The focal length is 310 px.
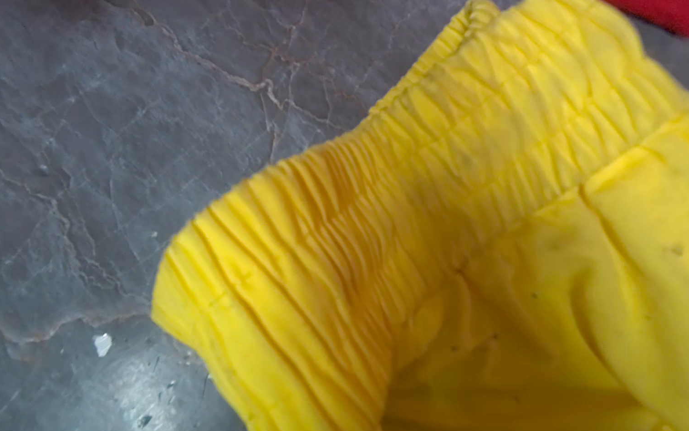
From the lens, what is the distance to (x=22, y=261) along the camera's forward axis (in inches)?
3.88

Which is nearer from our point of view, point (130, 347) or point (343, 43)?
point (130, 347)

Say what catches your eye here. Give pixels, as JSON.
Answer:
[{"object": "gathered elastic waistband", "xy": [361, 228]}]

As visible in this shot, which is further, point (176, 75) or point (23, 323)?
point (176, 75)

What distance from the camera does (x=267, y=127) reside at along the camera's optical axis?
4.98 inches

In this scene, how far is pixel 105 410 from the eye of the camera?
0.092 meters

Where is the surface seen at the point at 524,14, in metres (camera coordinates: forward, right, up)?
(0.134, 0.072, 0.076)

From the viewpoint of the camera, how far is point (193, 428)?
0.096 meters

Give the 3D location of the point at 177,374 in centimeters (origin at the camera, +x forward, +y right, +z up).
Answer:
(9.9, -5.7, -5.1)

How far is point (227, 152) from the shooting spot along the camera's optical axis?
12.1 cm

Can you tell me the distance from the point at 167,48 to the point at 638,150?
191mm

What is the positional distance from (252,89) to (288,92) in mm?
15

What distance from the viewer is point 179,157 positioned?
0.117 m

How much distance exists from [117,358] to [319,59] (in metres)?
0.135

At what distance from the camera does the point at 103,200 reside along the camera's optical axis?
0.108 m

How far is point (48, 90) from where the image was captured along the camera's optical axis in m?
0.115

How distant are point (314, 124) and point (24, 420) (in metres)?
0.139

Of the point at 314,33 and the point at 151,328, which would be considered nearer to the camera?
the point at 151,328
